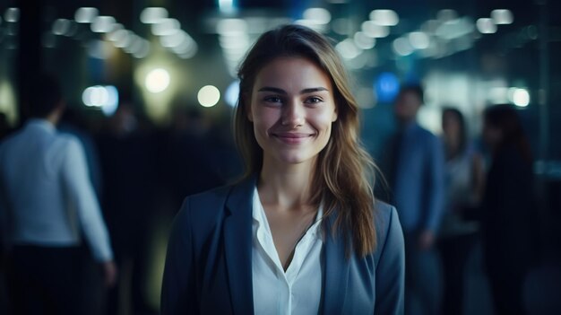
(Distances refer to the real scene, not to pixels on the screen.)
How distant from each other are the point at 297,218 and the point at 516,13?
22.5 feet

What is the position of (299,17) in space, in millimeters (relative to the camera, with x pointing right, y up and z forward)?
(342, 2478, 13148)

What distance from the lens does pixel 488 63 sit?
9.47m

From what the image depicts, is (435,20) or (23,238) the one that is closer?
(23,238)

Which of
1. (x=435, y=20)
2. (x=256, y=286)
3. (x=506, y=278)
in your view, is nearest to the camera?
(x=256, y=286)

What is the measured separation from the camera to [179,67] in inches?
873

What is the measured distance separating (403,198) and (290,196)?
12.2 ft

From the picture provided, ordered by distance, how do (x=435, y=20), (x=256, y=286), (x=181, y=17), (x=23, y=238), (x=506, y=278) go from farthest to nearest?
(x=181, y=17) → (x=435, y=20) → (x=506, y=278) → (x=23, y=238) → (x=256, y=286)

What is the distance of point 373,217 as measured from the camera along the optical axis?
91.5 inches

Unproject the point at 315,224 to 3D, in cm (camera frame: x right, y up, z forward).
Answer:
(11, -21, 235)

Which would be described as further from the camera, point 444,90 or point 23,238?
point 444,90

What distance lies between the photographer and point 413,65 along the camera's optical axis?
10.5 m

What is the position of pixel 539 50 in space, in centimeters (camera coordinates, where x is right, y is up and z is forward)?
(277, 114, 795)

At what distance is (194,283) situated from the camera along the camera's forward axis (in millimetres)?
2303

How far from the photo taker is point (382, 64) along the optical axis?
1077 centimetres

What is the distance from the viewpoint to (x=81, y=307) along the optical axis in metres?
4.71

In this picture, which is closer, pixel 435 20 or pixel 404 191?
pixel 404 191

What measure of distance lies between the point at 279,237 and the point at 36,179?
103 inches

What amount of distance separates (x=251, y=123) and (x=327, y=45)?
16.2 inches

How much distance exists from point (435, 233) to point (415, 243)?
616 millimetres

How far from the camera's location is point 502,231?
5.78 m

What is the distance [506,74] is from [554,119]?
1222 millimetres

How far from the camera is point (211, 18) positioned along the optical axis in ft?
56.9
